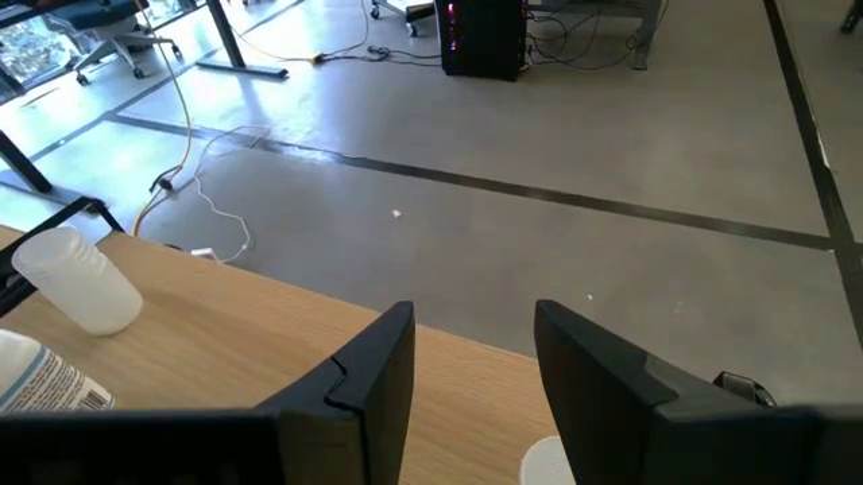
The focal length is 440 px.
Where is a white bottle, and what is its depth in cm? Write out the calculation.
Pixel: (61, 263)
Opposite edges: (55, 305), (102, 255)
Apparent span = √((102 - 55)² + (305 - 255)²) = 69 px
True span ≈ 3.5 cm
Depth = focal length · true span / apparent span = 440 · 3.5 / 69 = 22.3 cm
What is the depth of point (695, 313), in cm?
137.4
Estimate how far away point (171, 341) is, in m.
0.247
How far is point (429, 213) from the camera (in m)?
1.793
